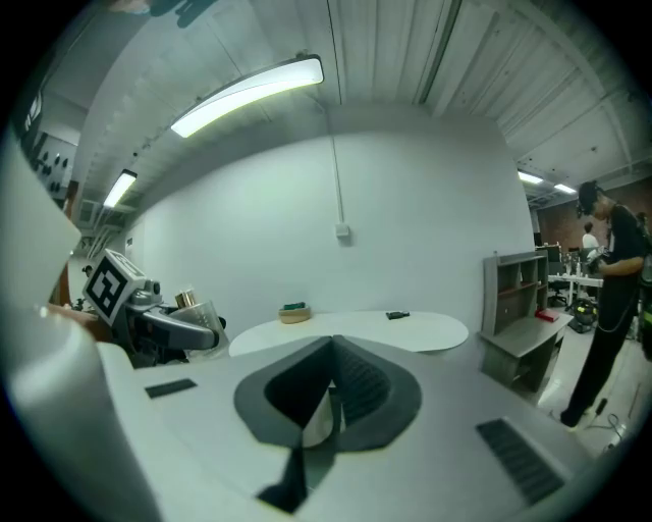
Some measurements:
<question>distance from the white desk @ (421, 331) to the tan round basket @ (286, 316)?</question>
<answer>Around 78.8 centimetres</answer>
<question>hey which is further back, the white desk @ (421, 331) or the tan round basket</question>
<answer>The tan round basket</answer>
